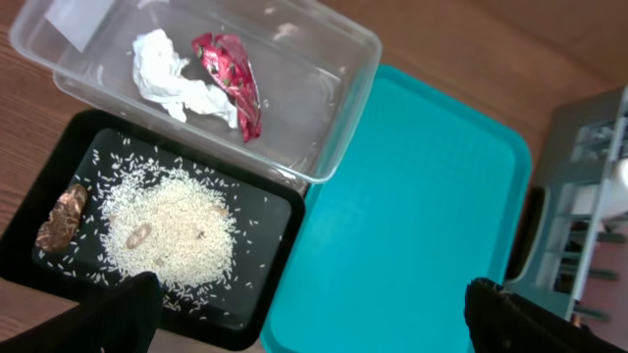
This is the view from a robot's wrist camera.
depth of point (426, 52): 494 millimetres
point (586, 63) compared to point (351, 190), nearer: Point (351, 190)
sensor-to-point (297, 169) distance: 414 millimetres
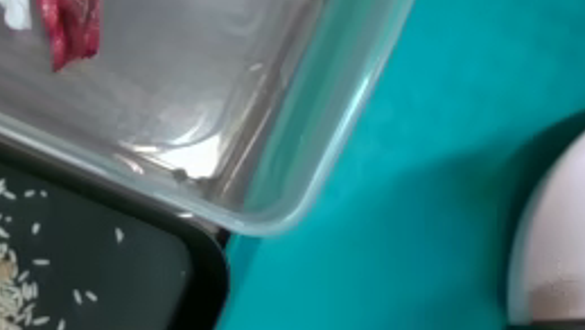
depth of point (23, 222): 314 millimetres
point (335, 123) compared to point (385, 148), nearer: Point (335, 123)
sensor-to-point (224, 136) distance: 338 millimetres
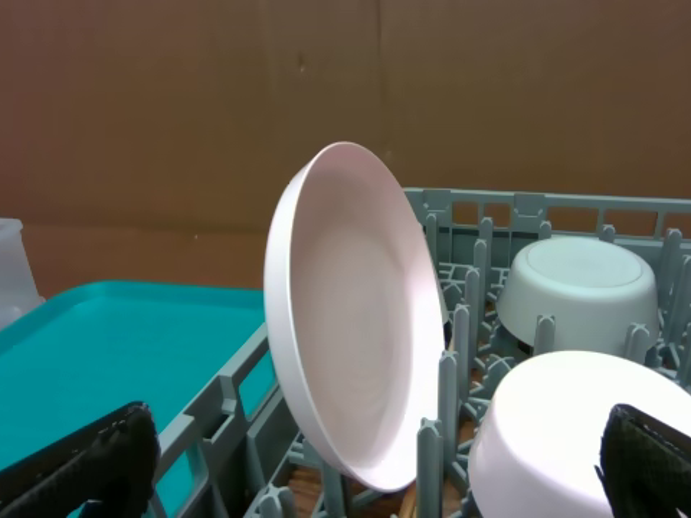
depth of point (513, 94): 507 millimetres
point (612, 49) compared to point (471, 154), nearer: Point (612, 49)
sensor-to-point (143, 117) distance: 677 millimetres
